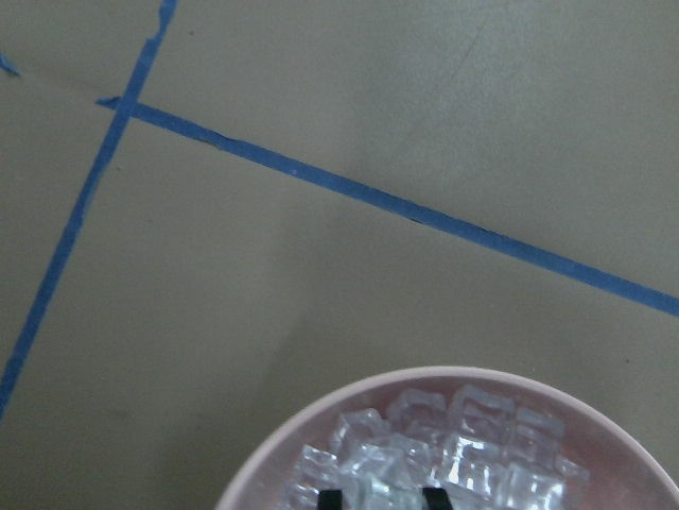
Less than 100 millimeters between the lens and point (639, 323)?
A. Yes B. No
B
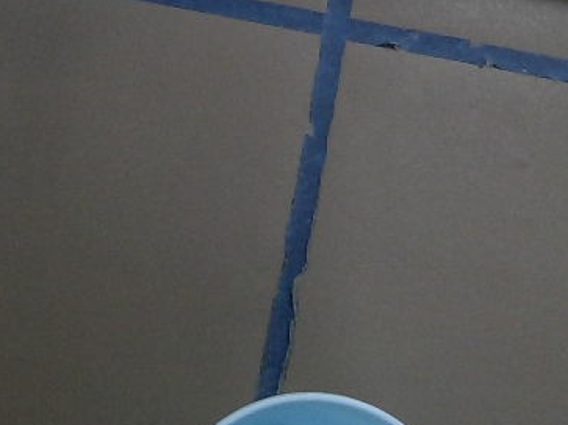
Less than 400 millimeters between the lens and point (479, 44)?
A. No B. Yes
B
